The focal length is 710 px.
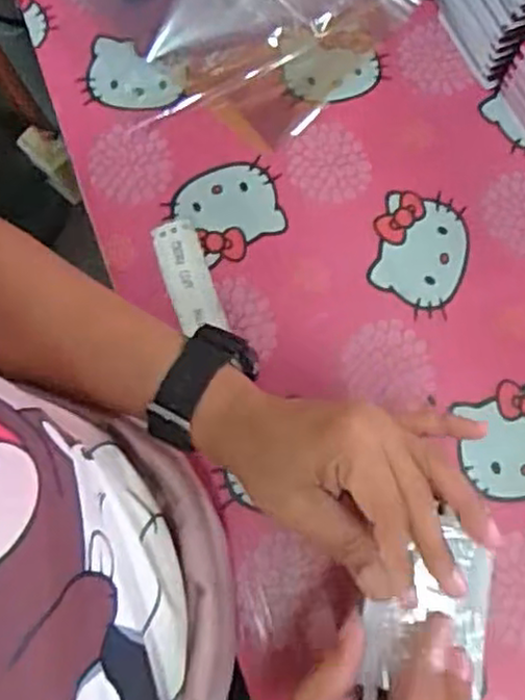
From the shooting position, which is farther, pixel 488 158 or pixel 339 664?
pixel 488 158

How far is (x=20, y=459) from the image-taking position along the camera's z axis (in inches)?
10.30

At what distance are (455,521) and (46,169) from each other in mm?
831

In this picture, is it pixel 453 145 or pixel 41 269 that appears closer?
pixel 41 269

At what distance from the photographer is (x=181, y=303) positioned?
511mm

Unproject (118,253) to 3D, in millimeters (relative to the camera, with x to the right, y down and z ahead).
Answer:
(-105, -73, 525)

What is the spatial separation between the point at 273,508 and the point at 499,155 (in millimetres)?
331

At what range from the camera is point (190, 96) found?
0.54m

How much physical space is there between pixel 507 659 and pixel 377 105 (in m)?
0.39

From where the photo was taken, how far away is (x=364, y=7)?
539 mm

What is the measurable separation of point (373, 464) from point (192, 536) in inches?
4.53

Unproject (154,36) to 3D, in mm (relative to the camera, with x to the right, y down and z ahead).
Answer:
(-88, -253, 546)

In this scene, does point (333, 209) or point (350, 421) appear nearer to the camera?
point (350, 421)

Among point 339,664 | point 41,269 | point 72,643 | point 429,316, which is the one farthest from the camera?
point 429,316

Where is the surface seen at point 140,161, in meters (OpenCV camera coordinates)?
(-0.094, -0.145, 0.534)

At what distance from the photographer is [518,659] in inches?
17.97

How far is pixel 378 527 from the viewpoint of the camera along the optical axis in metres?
0.33

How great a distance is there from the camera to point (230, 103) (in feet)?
1.76

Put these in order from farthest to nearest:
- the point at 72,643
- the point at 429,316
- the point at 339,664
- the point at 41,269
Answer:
the point at 429,316 → the point at 41,269 → the point at 339,664 → the point at 72,643

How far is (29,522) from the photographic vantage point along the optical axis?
0.845 feet

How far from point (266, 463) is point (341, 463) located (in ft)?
0.13

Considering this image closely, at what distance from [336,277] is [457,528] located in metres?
0.22

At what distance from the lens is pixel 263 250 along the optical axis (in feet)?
1.69
